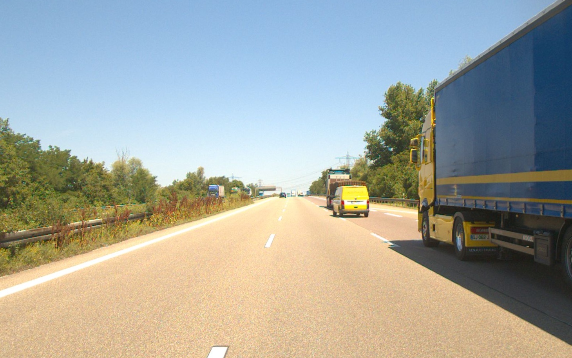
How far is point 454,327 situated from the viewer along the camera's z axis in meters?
7.00

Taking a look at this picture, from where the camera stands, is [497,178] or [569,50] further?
[497,178]

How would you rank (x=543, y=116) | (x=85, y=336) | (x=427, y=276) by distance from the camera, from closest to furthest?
(x=85, y=336) < (x=543, y=116) < (x=427, y=276)

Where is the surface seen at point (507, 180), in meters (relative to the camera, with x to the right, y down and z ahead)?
(3.96, 0.03, 11.25)

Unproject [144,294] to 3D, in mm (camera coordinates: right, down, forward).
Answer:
(-2155, 1674, 9655)

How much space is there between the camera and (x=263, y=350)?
6.05 metres

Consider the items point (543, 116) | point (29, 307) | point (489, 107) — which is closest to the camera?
point (29, 307)

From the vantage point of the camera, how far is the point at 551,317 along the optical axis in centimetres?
747

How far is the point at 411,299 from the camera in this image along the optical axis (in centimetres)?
881

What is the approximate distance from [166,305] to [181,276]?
3166 mm

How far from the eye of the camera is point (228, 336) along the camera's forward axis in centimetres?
664

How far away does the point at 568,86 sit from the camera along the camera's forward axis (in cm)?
875

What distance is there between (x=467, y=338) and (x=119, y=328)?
3.84 meters

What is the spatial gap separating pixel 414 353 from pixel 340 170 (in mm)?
61788

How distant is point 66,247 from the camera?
1659 cm

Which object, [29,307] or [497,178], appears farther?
[497,178]

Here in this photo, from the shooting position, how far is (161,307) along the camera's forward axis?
8.58m

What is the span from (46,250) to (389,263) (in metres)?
8.10

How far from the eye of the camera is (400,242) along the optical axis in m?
18.9

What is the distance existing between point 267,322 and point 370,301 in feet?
6.14

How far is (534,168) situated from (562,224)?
3.83ft

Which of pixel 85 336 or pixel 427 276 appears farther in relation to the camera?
pixel 427 276

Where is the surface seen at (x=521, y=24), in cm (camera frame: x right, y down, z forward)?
(390, -243, 1045)
